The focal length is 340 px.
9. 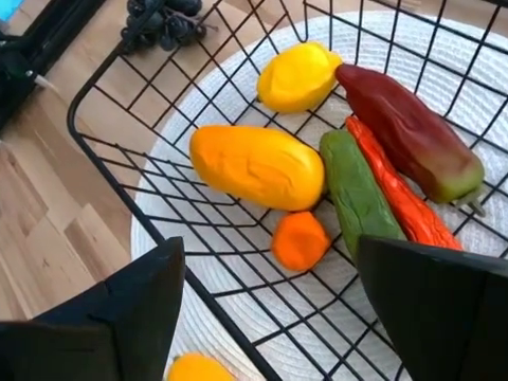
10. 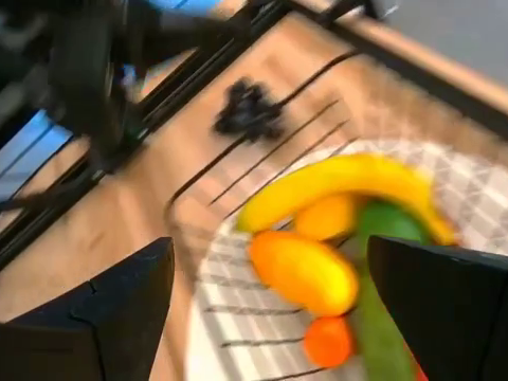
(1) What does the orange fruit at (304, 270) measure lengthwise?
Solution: approx. 0.110 metres
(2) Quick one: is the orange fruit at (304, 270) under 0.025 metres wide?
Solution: nope
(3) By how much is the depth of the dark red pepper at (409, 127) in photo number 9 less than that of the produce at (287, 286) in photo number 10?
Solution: 0.066 metres
